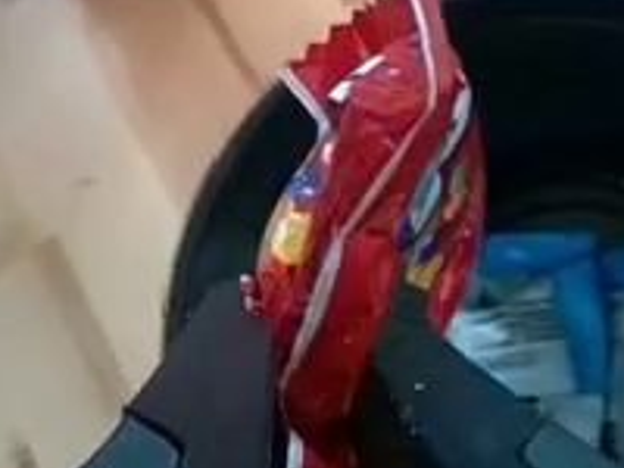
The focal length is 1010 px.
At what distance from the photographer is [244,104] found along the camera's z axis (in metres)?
0.350

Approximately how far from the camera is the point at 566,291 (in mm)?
282

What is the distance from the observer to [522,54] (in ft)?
0.743

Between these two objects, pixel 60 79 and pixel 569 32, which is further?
pixel 60 79

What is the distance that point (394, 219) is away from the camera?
10.2cm

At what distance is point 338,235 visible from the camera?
98 millimetres

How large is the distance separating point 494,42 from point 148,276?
16.9 cm

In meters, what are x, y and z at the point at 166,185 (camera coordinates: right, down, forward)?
(-0.051, -0.017, 0.354)

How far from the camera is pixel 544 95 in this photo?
24.7 cm

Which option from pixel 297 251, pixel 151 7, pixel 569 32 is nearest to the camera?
pixel 297 251

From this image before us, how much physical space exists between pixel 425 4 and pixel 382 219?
0.026m

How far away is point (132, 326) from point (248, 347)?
265 mm

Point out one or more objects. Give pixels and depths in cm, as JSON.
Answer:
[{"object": "black bucket", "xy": [616, 276], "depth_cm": 28.0}, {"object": "red candy", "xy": [366, 244], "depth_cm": 9.8}]

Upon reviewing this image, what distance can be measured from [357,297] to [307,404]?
0.036 ft

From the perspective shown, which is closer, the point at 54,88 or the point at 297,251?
the point at 297,251

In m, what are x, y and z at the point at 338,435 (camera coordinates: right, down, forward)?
(0.002, 0.018, 0.094)

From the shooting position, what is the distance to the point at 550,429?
0.077 meters

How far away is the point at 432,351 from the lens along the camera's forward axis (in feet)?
0.298
